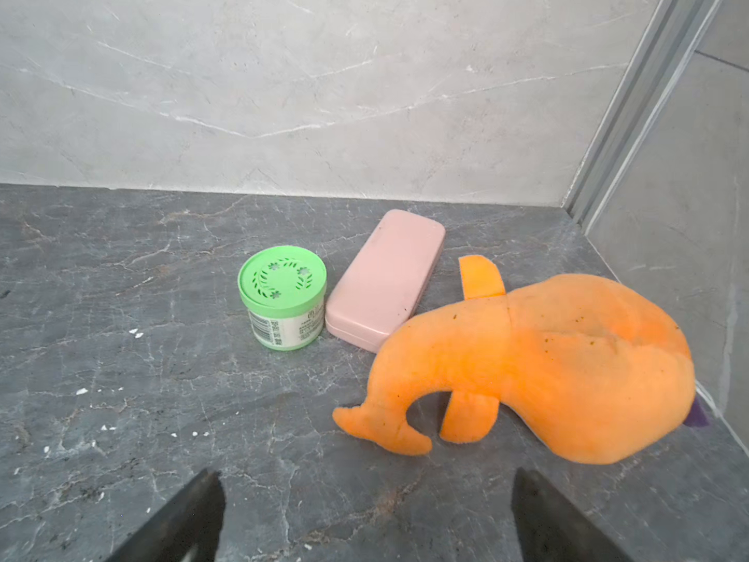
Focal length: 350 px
**What translation vector, in centimetres, points from the camera to the orange plush toy? Axes: x forward, y left, z up.**
21.1, -11.7, -3.7

